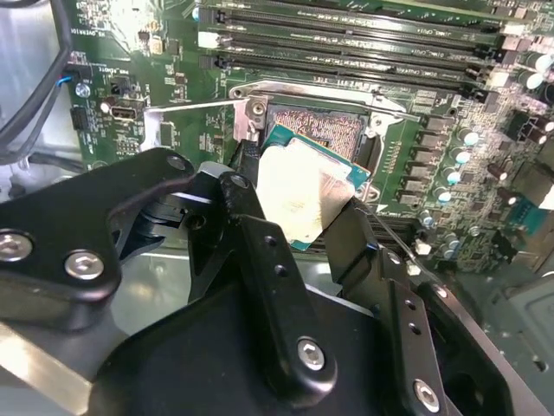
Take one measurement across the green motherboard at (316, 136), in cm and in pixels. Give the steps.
Physical size ≈ 27.8 cm
Edge pixels: (79, 136), (547, 136)
Size in the image = 547 − 79 = 468 px
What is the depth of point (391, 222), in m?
0.242
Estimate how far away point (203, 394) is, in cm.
5.4
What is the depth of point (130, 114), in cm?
18.9
